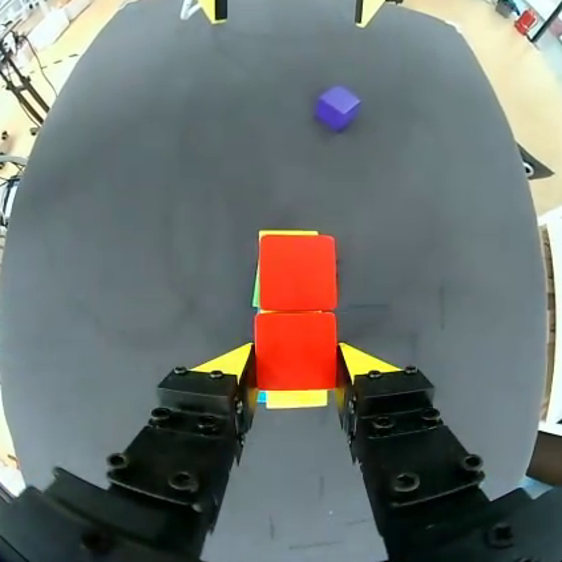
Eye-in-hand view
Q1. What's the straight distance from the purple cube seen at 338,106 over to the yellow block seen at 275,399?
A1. Around 243mm

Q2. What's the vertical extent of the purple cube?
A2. Around 29mm

